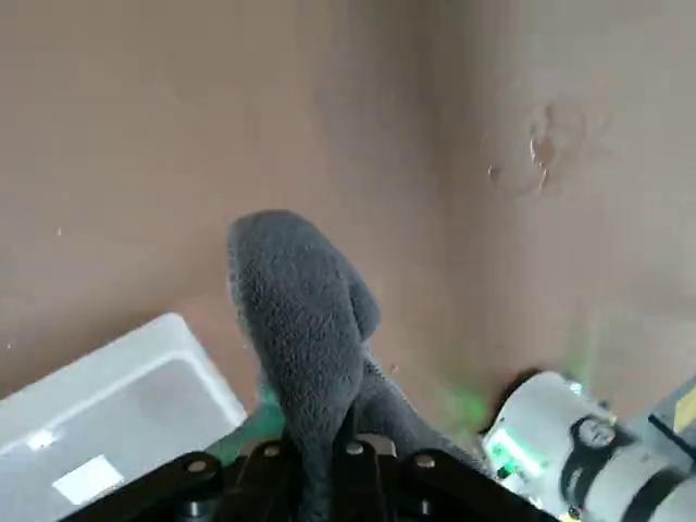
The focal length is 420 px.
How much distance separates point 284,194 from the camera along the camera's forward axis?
0.39 metres

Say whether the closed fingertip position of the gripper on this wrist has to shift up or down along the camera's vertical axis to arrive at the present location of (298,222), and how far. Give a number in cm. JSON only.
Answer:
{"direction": "up", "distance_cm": 6.9}

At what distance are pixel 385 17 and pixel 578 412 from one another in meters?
0.56

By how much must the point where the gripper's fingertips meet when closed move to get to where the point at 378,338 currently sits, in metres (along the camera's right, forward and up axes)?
(0.042, 0.330, -0.033)

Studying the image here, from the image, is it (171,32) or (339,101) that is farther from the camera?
(339,101)

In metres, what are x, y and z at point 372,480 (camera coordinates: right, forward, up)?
(0.005, 0.090, -0.047)

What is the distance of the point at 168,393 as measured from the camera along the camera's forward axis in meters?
0.39

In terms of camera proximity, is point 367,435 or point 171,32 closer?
point 367,435

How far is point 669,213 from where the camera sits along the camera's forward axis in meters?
0.65

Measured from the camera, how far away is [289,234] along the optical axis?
146mm

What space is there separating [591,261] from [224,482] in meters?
0.64

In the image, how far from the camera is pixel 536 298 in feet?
1.91

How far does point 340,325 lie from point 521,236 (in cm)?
45.9

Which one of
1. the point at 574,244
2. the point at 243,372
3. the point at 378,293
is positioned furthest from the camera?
the point at 574,244

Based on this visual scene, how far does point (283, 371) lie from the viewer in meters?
0.12

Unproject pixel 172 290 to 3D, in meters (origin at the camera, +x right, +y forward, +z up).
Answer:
(-0.156, 0.369, -0.025)

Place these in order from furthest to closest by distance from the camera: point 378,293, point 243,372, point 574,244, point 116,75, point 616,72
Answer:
point 574,244, point 616,72, point 378,293, point 243,372, point 116,75

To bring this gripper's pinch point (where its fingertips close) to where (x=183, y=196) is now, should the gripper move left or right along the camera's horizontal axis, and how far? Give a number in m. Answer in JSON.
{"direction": "left", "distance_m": 0.130}

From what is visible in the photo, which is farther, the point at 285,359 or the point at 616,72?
the point at 616,72

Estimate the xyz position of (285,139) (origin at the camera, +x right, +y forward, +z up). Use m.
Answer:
(-0.056, 0.369, 0.108)

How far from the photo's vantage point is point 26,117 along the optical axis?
0.29 meters

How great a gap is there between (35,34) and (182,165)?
0.396 feet

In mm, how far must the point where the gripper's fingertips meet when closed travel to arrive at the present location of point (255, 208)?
256

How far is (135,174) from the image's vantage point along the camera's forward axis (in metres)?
0.33

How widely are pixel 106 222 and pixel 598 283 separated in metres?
0.65

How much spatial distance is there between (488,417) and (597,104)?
1.473ft

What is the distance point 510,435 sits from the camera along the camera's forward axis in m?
0.59
